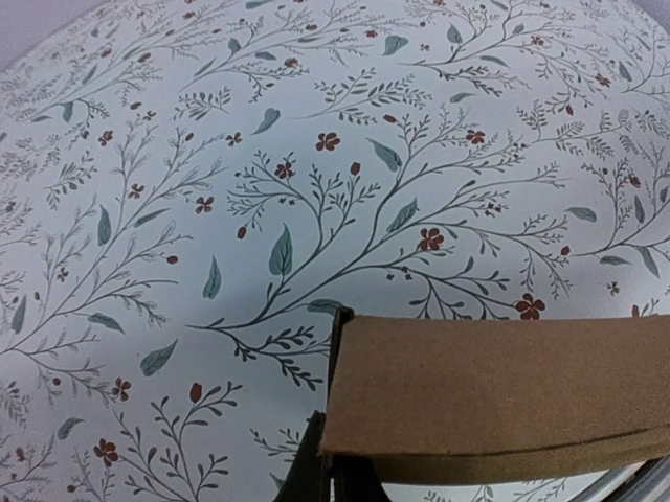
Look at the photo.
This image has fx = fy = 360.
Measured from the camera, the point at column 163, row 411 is 18.0 centimeters away.
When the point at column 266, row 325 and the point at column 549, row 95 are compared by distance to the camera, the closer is the point at column 266, row 325.
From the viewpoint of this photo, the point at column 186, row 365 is 19.0 centimeters away.
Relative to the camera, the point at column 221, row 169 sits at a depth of 23.5 centimeters.
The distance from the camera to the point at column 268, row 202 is 22.3 centimeters.
